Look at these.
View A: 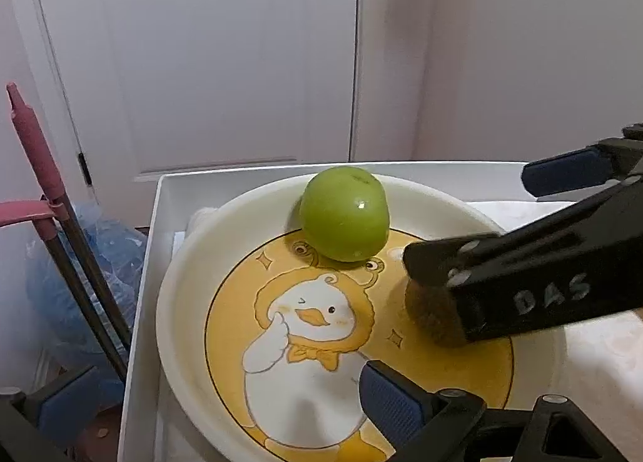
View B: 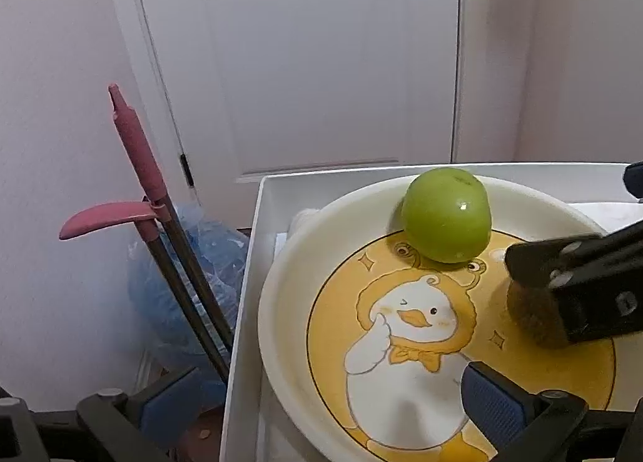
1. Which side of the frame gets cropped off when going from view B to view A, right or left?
left
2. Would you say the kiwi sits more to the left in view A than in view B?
yes
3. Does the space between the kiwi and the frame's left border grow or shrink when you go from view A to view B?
grow
